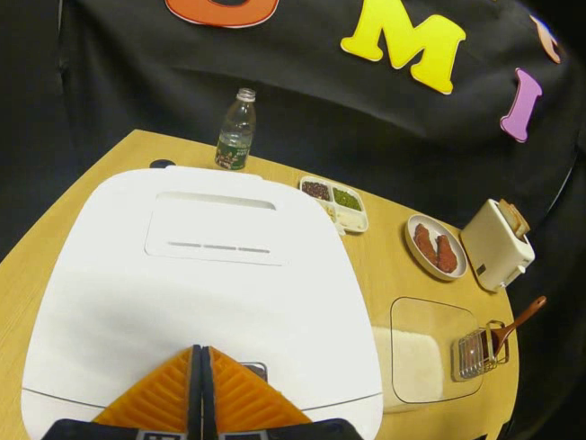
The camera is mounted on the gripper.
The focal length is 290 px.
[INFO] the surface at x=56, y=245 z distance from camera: 0.292 m.
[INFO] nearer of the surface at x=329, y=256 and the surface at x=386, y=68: The surface at x=329, y=256.
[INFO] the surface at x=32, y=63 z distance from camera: 0.364 m.
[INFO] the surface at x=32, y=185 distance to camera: 0.531 m.
